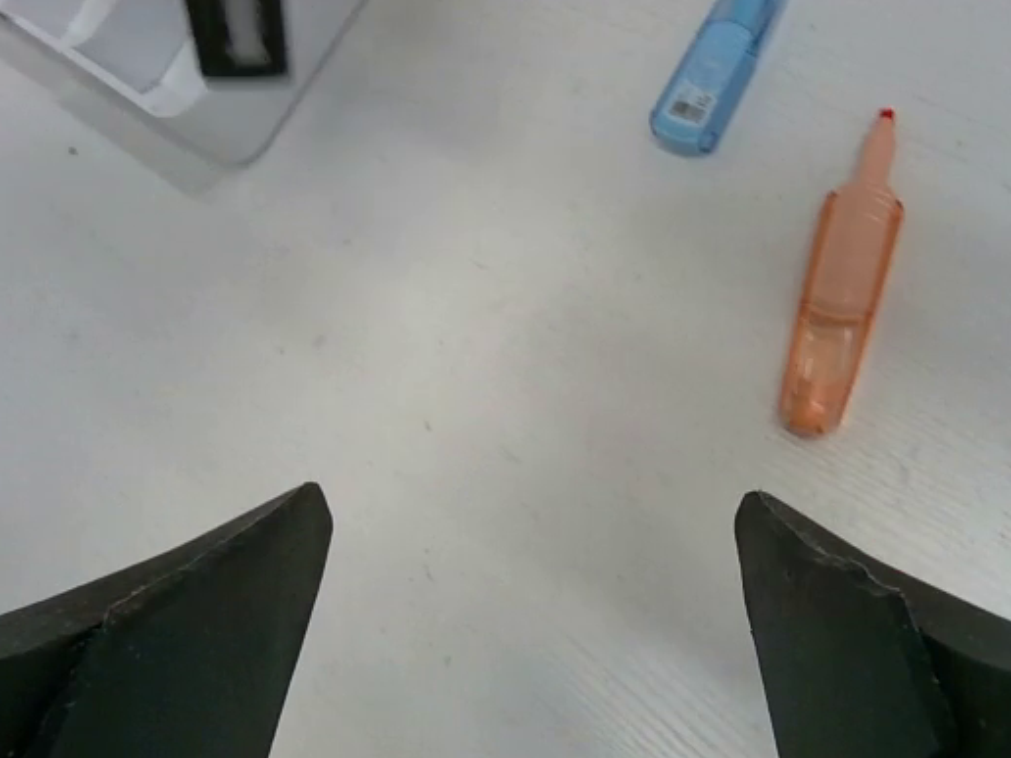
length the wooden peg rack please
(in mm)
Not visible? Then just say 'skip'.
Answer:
skip
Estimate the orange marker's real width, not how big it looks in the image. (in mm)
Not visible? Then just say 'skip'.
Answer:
25 mm
